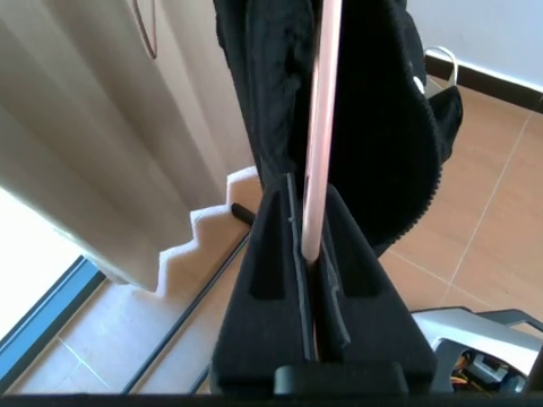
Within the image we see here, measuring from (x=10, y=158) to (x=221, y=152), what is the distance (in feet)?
1.763

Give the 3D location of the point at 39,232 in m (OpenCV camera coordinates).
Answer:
(-0.648, 0.081, 1.025)

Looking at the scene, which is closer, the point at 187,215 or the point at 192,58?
the point at 192,58

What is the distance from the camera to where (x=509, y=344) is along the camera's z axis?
78.4 cm

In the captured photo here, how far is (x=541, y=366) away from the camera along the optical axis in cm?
37.9

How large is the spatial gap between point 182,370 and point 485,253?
1038 millimetres

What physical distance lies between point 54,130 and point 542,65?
1595 millimetres

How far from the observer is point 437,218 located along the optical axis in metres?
1.306

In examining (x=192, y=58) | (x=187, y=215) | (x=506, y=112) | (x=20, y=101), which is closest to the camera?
(x=20, y=101)

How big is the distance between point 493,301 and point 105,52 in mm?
1238

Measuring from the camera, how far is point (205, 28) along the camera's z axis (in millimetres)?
768

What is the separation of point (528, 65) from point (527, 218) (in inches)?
23.39

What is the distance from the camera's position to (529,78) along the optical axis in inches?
55.67

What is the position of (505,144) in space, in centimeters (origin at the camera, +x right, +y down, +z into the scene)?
(91.0, -23.1, 143.4)

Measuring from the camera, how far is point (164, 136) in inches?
34.29

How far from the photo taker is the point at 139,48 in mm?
689

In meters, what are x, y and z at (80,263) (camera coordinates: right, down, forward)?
(-0.663, 0.211, 1.278)

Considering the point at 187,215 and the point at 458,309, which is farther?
the point at 187,215

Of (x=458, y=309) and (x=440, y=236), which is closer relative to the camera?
(x=458, y=309)

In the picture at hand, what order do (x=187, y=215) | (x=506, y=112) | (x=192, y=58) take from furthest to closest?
(x=506, y=112)
(x=187, y=215)
(x=192, y=58)

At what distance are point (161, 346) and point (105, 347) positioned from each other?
0.606 feet

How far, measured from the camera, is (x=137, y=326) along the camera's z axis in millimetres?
1188

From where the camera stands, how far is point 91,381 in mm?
1115
